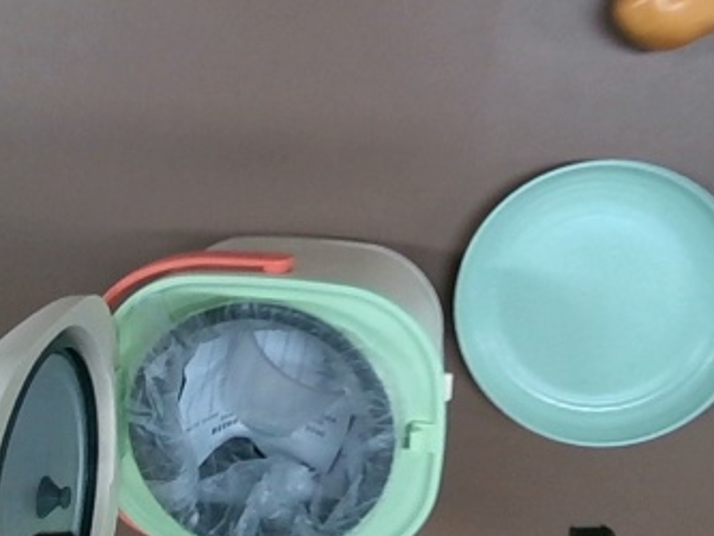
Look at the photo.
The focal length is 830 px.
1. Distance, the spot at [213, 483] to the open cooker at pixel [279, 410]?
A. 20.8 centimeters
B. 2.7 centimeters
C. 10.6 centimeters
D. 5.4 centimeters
D.
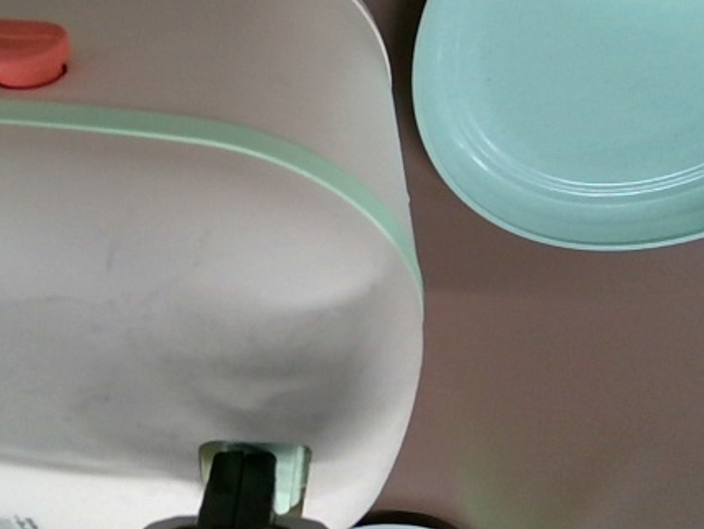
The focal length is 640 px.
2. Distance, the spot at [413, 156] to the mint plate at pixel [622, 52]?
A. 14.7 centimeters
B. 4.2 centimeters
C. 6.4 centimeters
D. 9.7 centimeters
D.
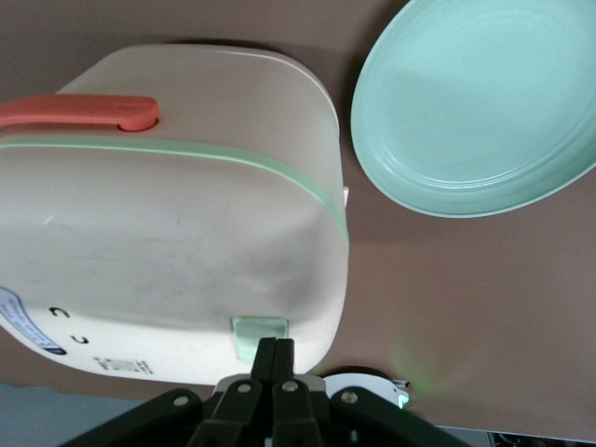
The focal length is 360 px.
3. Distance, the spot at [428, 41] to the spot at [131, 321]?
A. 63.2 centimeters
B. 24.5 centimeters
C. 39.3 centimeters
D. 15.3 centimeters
B.
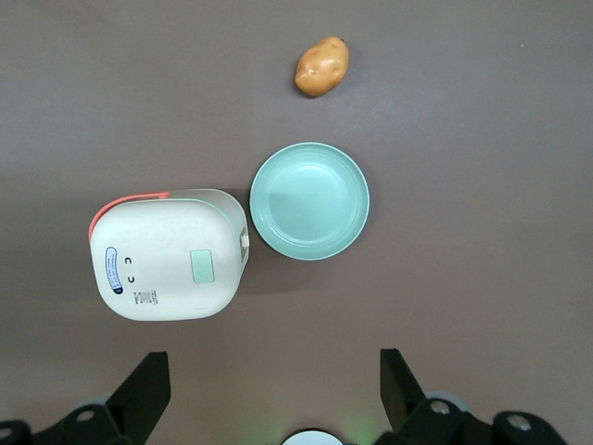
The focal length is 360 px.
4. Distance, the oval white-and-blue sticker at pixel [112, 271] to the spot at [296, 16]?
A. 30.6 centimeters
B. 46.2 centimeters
B.
